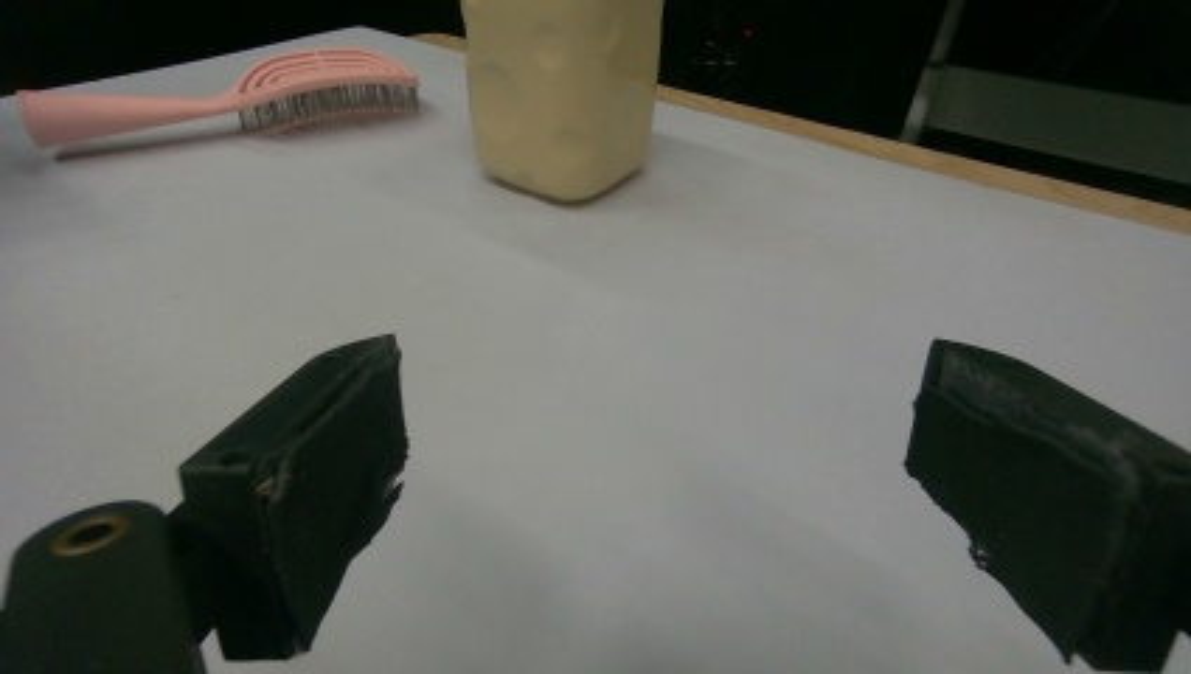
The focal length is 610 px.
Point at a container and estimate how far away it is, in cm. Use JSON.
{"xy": [560, 51], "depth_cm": 27.7}
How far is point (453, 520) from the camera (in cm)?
17.7
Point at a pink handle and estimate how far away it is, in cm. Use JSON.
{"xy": [68, 119], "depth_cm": 34.3}
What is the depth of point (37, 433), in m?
0.198
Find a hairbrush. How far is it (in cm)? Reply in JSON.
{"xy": [304, 91], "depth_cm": 39.1}
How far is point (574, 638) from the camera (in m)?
0.152
